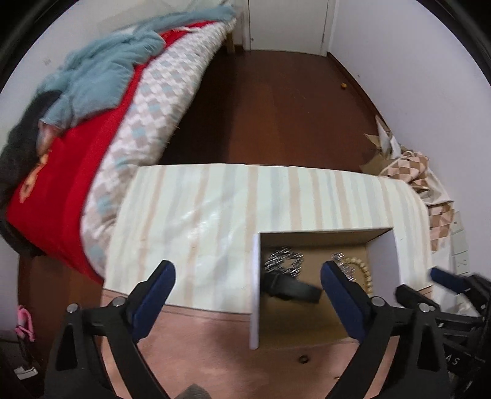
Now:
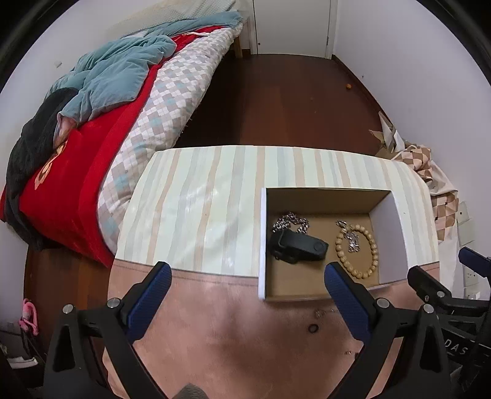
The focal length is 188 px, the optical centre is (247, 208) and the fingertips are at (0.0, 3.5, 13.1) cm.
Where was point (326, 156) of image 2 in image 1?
[324, 178]
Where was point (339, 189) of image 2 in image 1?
[339, 230]
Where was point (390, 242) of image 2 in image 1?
[385, 276]
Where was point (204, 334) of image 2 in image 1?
[198, 365]
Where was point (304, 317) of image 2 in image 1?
[295, 351]
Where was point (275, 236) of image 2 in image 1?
[268, 279]
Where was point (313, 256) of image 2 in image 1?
[307, 299]
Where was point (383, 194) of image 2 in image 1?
[383, 231]
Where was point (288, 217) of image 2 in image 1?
[282, 253]
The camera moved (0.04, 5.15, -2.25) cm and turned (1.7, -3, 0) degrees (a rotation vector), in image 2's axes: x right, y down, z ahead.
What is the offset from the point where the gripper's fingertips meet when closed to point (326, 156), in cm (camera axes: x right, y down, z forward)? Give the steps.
Match in image 1: (324, 178)
Lens distortion: too large to triangulate
Depth by eye ≈ 30.8 cm
Right of the camera ≈ 14.3 cm
Down from the camera ≈ -9.2 cm
From the fingertips = (right, down, depth) − fingertips = (14.3, -9.2, 30.8) − (0.0, 3.5, 13.1) = (14.3, -12.7, 17.7) cm
Between the fingers? no
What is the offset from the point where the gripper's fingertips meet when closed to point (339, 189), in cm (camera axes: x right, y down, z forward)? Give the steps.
Match in image 1: (339, 230)
Lens distortion: too large to triangulate
Depth by eye ≈ 20.0 cm
Right of the camera ≈ 10.8 cm
Down from the camera ≈ -2.2 cm
From the fingertips = (right, down, depth) − fingertips = (10.8, -2.2, 20.0) − (0.0, 3.5, 13.1) = (10.8, -5.7, 6.9) cm
Between the fingers? no
